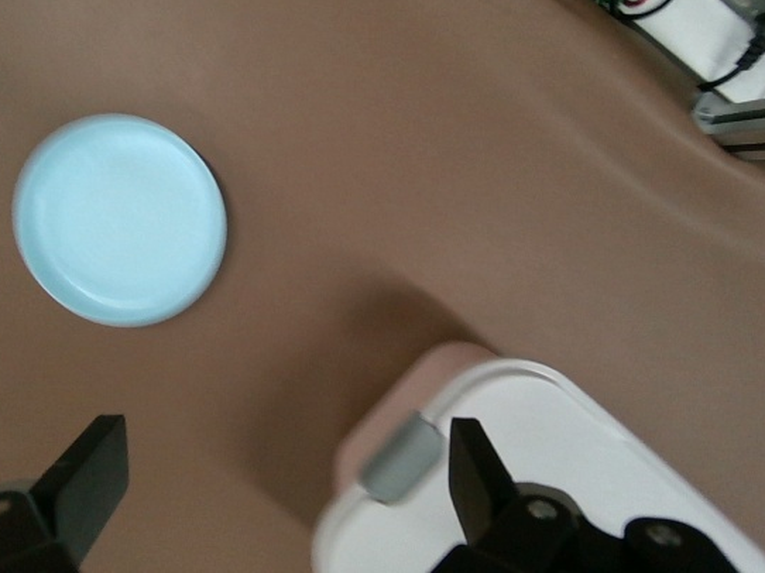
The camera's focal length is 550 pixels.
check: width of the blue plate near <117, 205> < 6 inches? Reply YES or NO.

NO

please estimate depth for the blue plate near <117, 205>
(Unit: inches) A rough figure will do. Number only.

20

